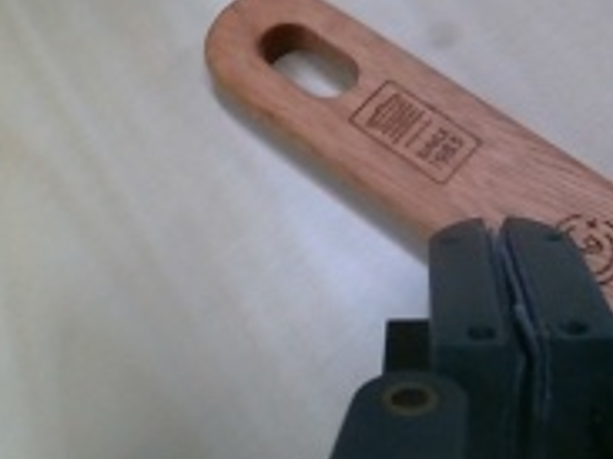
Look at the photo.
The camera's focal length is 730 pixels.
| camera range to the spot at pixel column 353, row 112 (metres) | 0.112 |
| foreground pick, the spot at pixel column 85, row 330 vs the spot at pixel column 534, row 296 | spot at pixel column 534, row 296 |
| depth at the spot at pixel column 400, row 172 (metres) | 0.103 |
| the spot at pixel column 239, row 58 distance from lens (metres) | 0.134 |
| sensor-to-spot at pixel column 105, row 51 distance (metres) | 0.147 |
